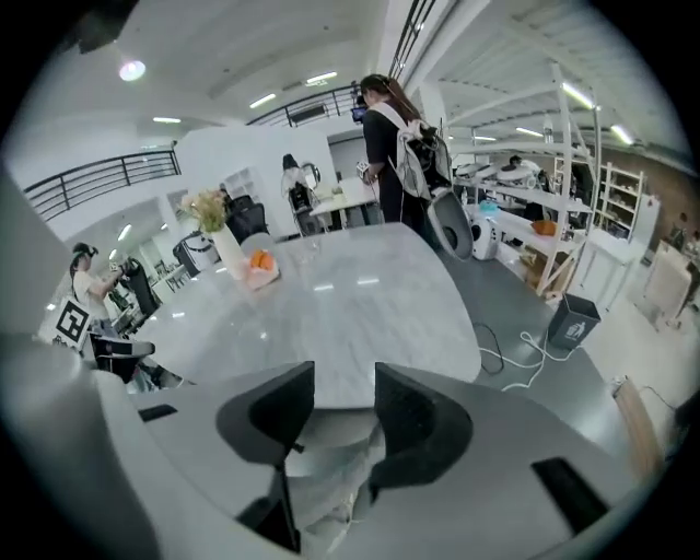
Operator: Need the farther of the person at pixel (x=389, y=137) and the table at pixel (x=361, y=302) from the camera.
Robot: The person.
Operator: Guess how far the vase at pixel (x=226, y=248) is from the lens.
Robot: 46.0 centimeters.
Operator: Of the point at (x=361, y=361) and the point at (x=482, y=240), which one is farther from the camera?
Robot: The point at (x=482, y=240).
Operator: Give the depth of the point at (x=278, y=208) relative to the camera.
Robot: 344.7 centimeters.
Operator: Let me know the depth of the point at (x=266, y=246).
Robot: 92.1 centimeters.
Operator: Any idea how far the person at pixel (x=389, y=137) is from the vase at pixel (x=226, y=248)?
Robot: 93.6 centimeters.
